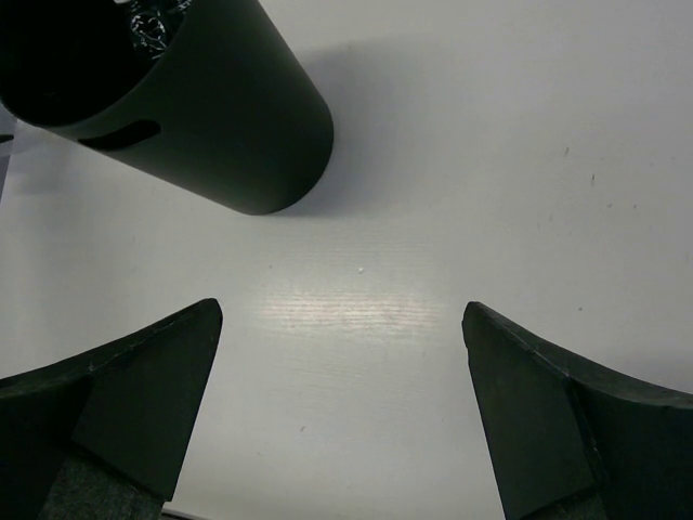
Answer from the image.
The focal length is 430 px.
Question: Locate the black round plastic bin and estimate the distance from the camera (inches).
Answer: (249, 141), 14.2 inches

